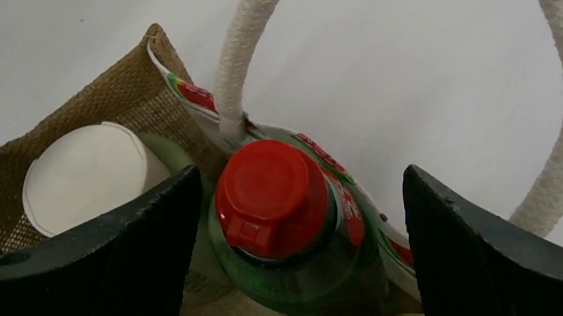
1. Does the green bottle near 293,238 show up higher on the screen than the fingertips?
no
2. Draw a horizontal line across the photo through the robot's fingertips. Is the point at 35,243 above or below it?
below
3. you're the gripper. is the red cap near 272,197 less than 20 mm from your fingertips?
no
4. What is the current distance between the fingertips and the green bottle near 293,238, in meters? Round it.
roughly 0.03 m
